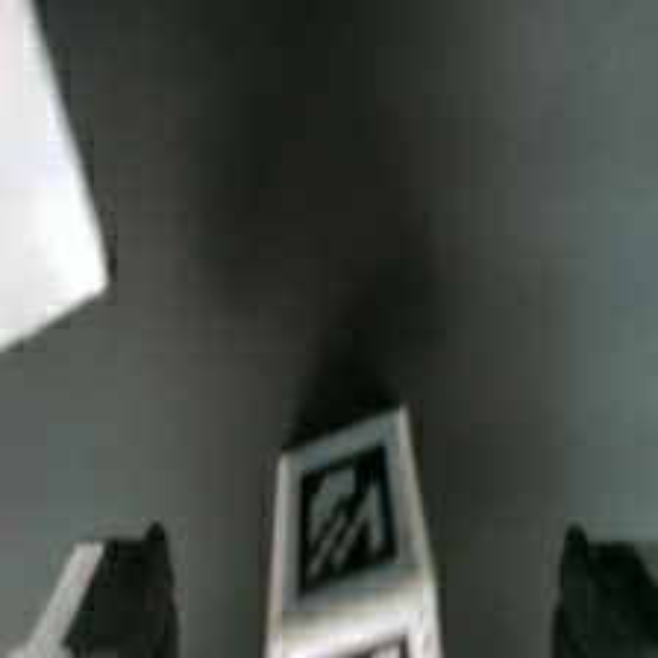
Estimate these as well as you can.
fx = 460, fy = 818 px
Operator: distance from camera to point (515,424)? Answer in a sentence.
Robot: Relative to the camera, point (515,424) sits at a depth of 11.1 cm.
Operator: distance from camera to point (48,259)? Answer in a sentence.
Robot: Relative to the camera, point (48,259) sits at a depth of 9.4 cm.
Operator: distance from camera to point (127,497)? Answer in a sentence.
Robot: Relative to the camera, point (127,497) sits at a depth of 11.2 cm.
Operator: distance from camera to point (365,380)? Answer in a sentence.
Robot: Relative to the camera, point (365,380) sits at a depth of 10.6 cm.
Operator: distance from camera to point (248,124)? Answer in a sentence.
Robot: Relative to the camera, point (248,124) sits at a depth of 9.0 cm.
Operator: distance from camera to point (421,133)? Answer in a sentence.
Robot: Relative to the camera, point (421,133) sits at a depth of 9.1 cm.
